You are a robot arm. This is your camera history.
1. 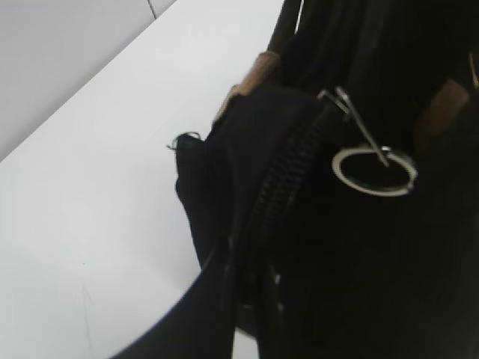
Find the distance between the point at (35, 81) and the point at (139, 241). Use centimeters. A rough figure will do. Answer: Approximately 27 cm.
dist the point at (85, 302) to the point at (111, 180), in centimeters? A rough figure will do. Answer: Approximately 12 cm.
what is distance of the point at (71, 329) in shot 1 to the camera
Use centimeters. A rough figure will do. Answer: Approximately 29 cm.
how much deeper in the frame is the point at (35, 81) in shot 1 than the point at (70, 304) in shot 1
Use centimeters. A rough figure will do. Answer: Approximately 16 cm.
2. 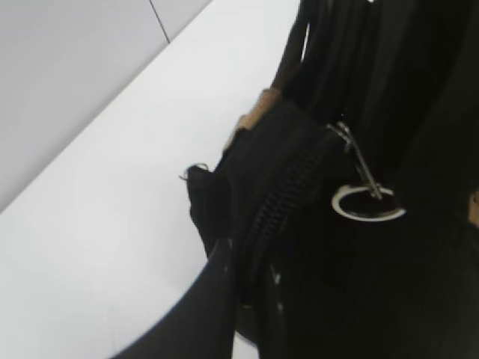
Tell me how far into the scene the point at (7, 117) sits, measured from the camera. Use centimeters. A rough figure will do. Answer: Approximately 44 cm.
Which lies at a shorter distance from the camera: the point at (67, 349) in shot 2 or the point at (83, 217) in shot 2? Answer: The point at (67, 349) in shot 2.
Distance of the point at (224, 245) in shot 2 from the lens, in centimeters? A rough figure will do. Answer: Approximately 11 cm.
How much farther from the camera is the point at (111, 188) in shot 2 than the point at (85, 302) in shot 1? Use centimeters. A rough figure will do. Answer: 12 cm.
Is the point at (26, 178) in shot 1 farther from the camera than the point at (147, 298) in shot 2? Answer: Yes.
